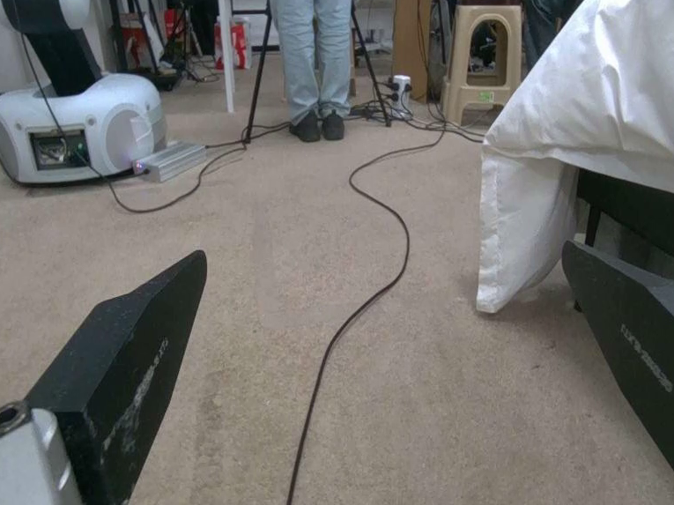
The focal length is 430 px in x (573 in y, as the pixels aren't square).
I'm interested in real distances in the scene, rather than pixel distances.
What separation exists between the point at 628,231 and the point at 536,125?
23.4cm

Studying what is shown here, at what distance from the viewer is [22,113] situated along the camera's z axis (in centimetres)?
143.8

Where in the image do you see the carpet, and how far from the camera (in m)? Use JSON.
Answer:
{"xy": [260, 286], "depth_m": 1.005}

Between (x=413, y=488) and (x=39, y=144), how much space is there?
150.3 cm

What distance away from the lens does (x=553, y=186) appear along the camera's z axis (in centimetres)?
78.6

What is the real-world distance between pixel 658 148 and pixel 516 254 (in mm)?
325

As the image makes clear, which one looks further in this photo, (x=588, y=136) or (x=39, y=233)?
(x=39, y=233)

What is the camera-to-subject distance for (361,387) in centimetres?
74.6

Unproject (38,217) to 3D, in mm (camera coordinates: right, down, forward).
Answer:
(-918, -82, 1326)

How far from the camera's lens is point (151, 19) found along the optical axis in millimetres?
3076

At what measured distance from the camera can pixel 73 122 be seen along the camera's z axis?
146.0 centimetres

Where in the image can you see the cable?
(348, 323)

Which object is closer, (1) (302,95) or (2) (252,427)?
(2) (252,427)

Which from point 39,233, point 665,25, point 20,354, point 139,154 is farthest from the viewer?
point 139,154

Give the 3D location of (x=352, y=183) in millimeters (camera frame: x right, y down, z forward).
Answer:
(55, -179, 1476)

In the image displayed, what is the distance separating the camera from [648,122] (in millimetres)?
535

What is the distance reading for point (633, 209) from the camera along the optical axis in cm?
71.7

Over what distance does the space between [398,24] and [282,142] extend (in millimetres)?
1123

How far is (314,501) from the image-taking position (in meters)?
0.585
